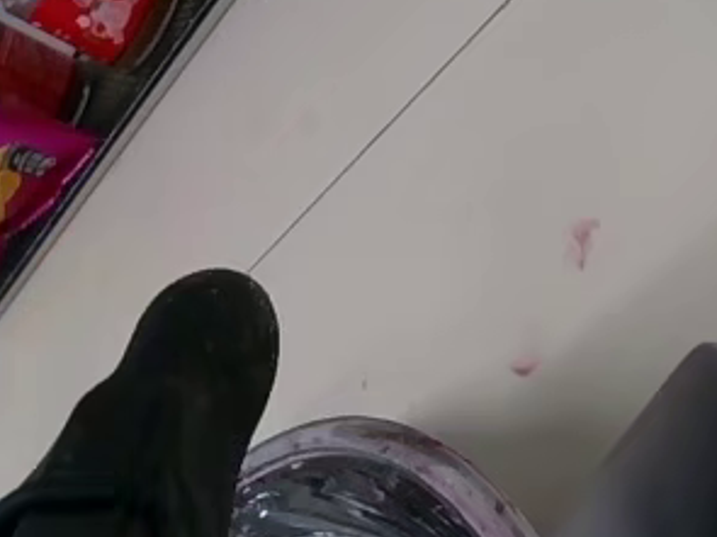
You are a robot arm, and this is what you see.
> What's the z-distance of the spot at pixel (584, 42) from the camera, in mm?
175
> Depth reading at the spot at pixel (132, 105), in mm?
410
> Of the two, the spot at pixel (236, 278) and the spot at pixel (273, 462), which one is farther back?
spot at pixel (273, 462)
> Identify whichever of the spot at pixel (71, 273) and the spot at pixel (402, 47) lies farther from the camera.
spot at pixel (71, 273)
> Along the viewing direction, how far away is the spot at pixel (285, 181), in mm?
261
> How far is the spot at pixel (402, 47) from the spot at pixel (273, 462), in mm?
122
